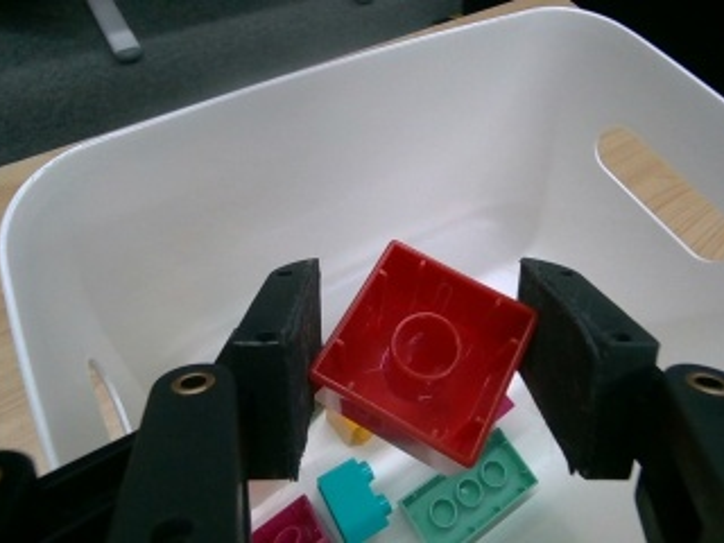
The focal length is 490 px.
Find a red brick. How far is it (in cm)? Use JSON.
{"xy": [424, 363], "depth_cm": 10.0}
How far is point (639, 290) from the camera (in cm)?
26.6
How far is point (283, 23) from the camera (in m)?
1.466
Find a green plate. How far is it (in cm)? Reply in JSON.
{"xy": [471, 494], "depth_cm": 23.5}
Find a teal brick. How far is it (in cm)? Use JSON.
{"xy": [351, 498], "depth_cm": 21.2}
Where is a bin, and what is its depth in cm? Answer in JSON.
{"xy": [231, 125], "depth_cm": 17.9}
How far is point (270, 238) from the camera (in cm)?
24.2
